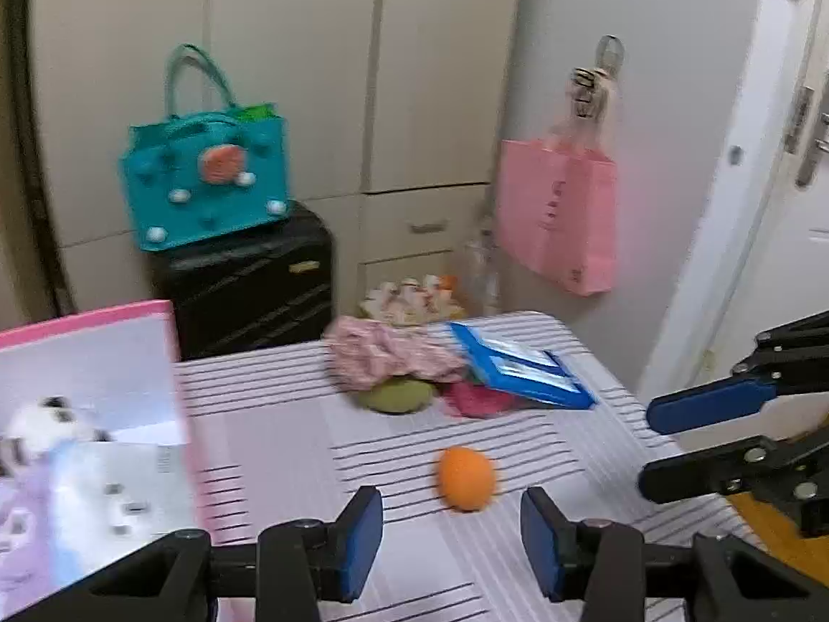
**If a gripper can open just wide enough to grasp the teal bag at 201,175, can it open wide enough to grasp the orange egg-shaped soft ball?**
yes

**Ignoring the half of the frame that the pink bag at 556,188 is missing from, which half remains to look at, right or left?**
right

